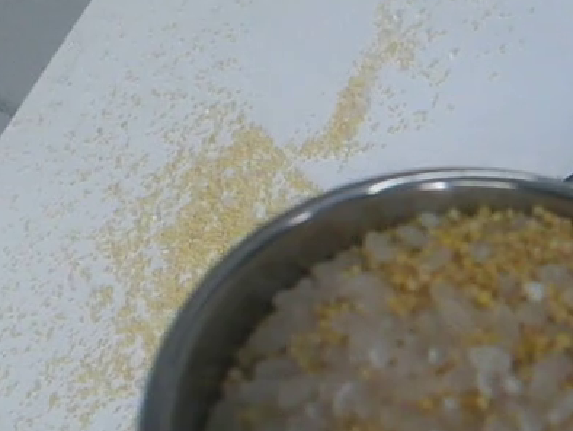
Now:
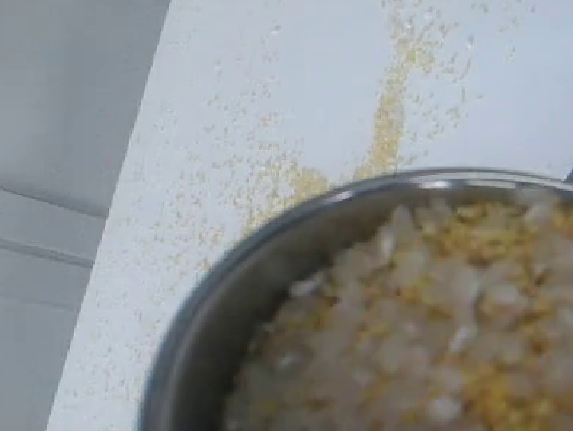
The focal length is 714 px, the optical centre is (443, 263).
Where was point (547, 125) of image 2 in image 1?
[508, 154]
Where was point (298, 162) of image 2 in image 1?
[247, 115]
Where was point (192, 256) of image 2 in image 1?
[104, 178]
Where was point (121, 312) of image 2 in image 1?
[5, 214]
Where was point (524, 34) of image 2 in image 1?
[507, 62]
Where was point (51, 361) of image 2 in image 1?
out of view
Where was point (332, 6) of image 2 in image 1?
out of view
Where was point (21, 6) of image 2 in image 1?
out of view
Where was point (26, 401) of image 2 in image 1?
out of view
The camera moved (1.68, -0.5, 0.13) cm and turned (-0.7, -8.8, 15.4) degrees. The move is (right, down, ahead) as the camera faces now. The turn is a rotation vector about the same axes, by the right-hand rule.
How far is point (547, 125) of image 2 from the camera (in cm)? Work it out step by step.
In image 1: (508, 154)
Lens distortion: small
Corrected for the turn = (508, 154) rotated by (0.7, 8.8, -15.4) degrees = (586, 114)
Parallax in x = 586 - 547 = 39 px
Pixels from centre = 586 - 443 = 143 px
Depth = (focal length · move right - pixels from centre · move ahead) / parallax = (714 · 1.68 - 143 · 0.13) / 39 = (1199.52 - 18.59) / 39 = 1180.93 / 39 = 30.3 cm
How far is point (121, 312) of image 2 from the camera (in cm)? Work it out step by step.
In image 1: (5, 214)
Lens distortion: too large to triangulate
Estimated depth ≈ 47.8 cm
